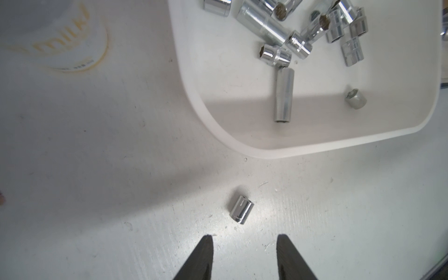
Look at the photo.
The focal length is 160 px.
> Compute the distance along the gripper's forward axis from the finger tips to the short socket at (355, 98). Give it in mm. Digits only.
142
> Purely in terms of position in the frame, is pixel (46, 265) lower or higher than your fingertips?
Lower.
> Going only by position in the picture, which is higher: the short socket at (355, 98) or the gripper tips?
The short socket at (355, 98).
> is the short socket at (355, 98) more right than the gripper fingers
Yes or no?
Yes.
